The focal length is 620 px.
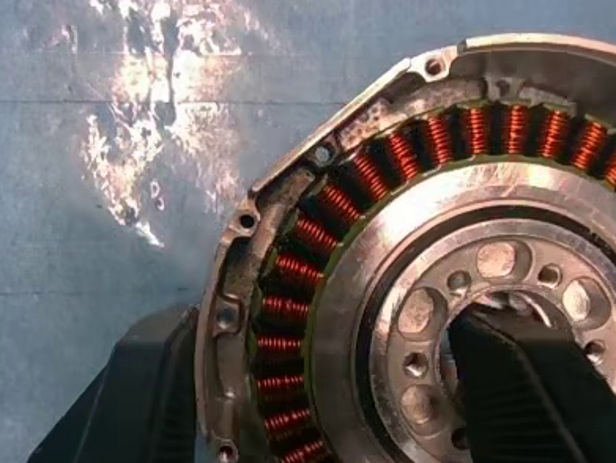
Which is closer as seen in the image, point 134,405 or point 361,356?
point 134,405

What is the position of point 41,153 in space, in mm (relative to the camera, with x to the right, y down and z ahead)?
(-51, -15, 117)

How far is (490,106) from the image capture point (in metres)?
0.105

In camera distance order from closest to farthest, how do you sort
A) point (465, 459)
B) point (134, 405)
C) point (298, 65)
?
point (134, 405), point (465, 459), point (298, 65)

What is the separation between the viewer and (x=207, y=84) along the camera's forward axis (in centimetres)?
12.3

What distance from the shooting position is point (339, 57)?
0.129 metres

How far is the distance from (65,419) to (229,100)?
0.073 meters

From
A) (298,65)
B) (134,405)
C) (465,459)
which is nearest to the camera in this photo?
(134,405)

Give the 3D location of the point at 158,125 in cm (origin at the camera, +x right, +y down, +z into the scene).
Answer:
(-3.0, -2.1, 12.2)

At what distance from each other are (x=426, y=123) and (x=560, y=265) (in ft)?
0.109

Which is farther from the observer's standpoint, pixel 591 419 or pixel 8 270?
pixel 8 270

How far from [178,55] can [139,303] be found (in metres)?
0.050

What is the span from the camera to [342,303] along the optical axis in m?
0.104

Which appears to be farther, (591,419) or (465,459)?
(465,459)

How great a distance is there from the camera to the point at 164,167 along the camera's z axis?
4.78 inches

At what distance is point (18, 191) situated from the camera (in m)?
0.115

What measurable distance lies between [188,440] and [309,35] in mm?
84

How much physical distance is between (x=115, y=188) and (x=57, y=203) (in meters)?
0.012

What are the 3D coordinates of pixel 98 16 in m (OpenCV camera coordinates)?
(-0.041, -0.042, 0.121)

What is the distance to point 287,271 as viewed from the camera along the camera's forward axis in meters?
0.104

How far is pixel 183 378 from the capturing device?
0.083 metres

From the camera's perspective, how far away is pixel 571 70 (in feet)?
0.334

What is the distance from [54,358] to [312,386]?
5.1 cm
